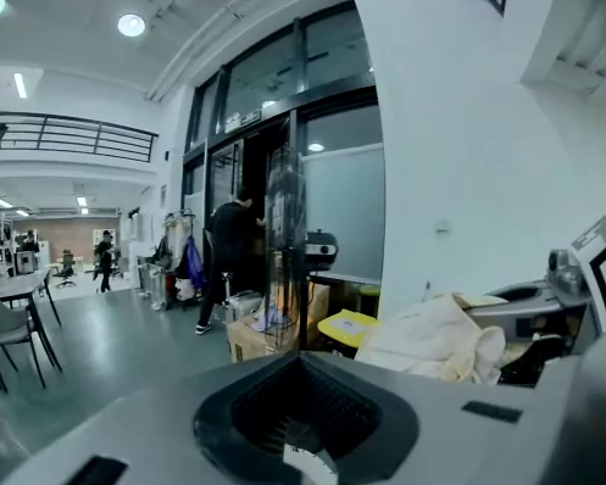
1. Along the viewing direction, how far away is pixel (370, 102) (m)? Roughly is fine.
1.52
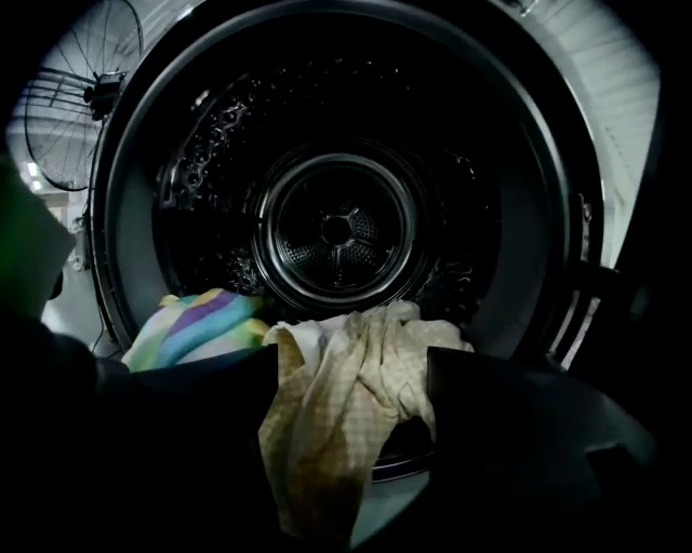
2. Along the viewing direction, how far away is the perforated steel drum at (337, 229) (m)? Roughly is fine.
0.51
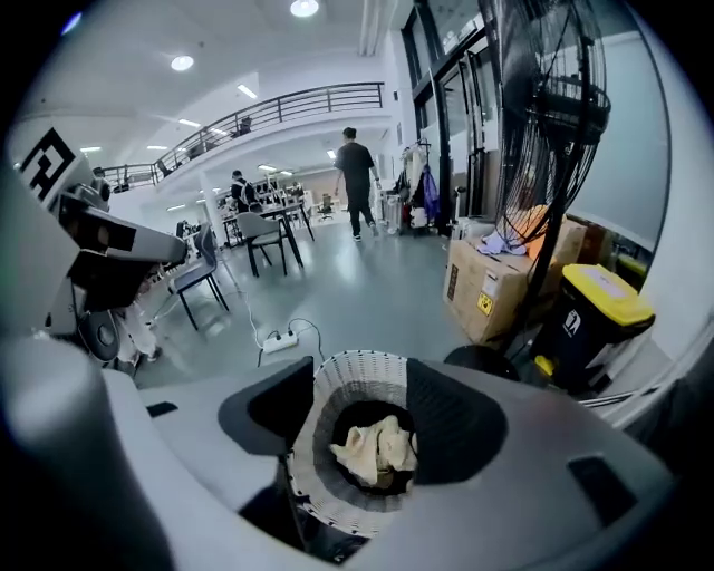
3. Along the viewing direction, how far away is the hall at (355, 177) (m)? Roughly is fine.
2.16
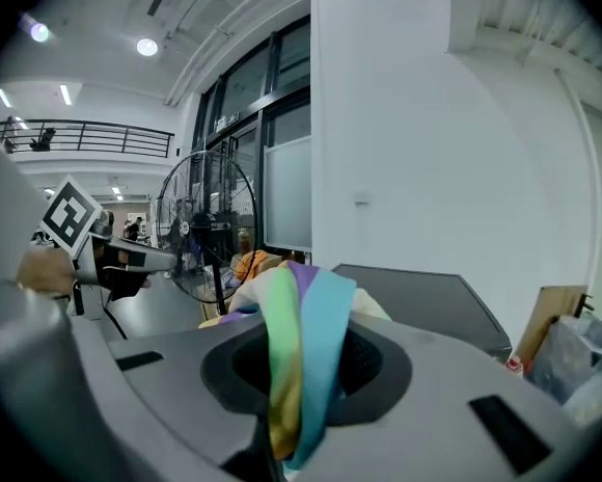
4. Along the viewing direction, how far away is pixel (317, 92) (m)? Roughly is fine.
0.96
